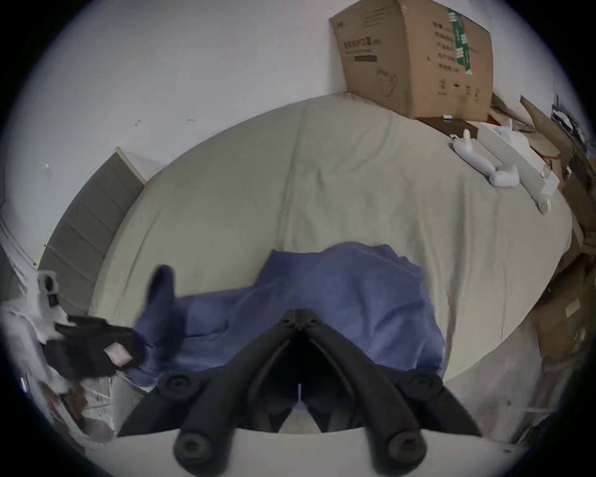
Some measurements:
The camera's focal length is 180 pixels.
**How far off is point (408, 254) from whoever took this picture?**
196 millimetres

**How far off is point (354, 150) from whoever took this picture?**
352 millimetres

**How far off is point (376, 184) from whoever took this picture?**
277 millimetres

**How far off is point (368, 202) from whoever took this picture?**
258 millimetres

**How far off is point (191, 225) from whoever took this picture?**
362 millimetres

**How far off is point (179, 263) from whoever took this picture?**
306 millimetres

